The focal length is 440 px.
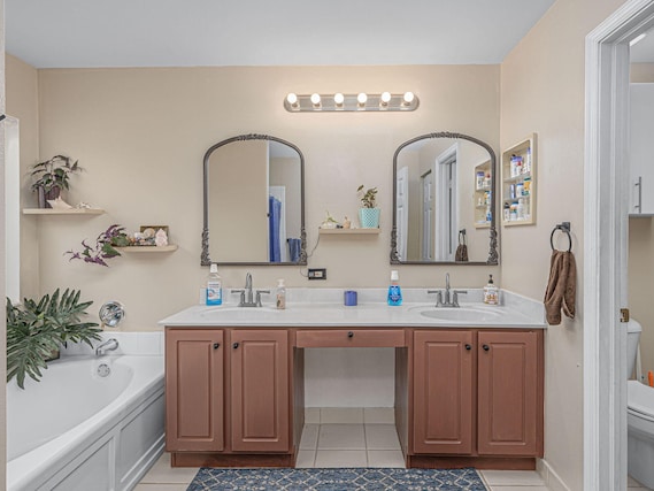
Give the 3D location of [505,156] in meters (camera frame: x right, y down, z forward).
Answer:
(1.14, -0.56, 2.79)

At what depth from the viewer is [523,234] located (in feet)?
8.32

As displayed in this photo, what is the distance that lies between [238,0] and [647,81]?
250 cm

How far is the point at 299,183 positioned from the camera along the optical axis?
2.94 metres

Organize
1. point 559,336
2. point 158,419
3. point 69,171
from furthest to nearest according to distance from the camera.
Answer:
1. point 69,171
2. point 158,419
3. point 559,336

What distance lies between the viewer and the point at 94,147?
2987mm

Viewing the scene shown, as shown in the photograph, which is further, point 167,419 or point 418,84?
point 418,84

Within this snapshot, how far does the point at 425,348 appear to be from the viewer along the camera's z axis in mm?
2325

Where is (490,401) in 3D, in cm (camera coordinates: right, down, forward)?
(86, 82, 230)

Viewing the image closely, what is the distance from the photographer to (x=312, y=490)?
219cm

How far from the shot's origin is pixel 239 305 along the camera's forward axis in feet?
9.44

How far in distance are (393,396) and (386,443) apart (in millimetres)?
350

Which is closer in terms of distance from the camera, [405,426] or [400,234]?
[405,426]

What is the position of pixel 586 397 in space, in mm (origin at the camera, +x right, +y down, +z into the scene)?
(1102, 643, 1844)

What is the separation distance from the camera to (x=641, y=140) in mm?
2446

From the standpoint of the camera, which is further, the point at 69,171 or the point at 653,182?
the point at 69,171

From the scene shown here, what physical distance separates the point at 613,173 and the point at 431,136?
4.28 ft

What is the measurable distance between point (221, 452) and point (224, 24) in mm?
2302

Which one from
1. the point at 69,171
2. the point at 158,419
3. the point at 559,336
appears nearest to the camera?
the point at 559,336

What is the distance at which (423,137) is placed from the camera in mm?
2911

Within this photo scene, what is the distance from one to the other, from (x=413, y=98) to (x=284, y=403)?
6.66 feet

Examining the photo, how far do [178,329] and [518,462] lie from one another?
77.8 inches

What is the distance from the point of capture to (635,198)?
8.05ft
